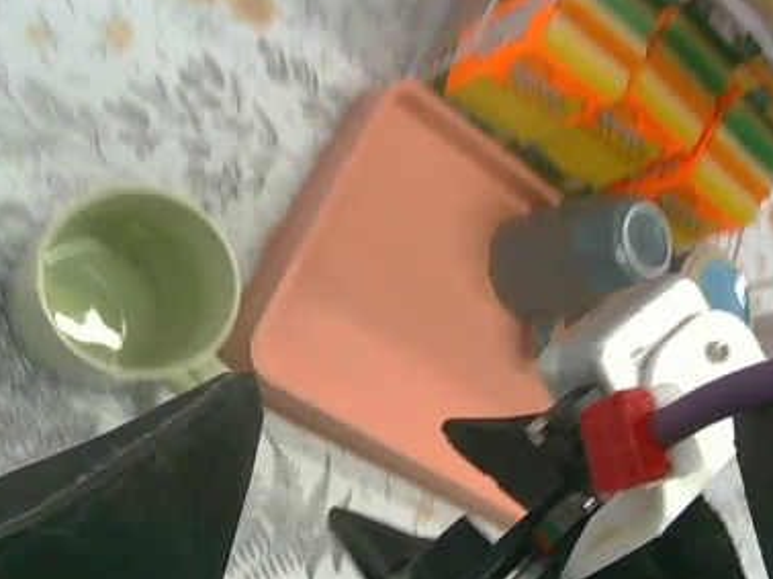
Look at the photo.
Which half of the photo could you skip when looking for the green mug, right or left?
A: right B: left
=> A
Suppose the picture is shown in a mirror. Does the green mug then appear on the left?
A: yes B: no
=> B
